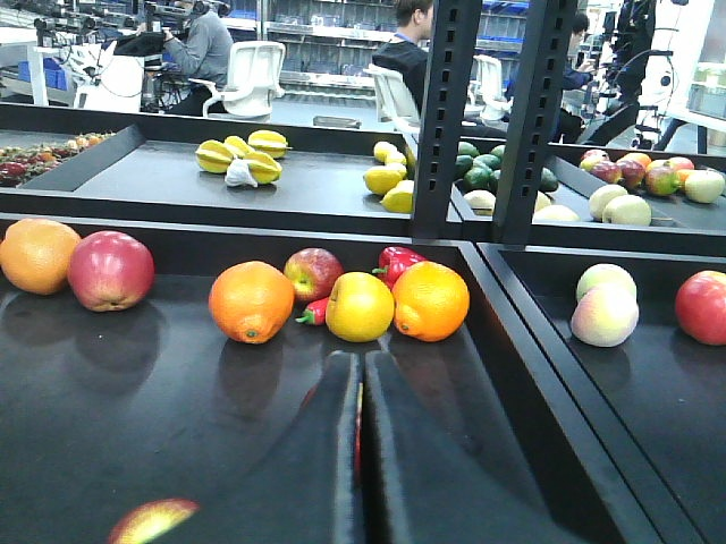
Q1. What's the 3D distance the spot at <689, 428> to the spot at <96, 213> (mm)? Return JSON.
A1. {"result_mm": 843}

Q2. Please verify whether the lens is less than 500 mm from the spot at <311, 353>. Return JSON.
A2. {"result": false}

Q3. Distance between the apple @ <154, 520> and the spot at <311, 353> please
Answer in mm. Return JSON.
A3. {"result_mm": 333}

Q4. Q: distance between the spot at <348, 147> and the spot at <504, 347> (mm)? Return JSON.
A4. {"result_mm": 1079}

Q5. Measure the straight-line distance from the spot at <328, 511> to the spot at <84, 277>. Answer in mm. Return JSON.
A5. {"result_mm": 679}

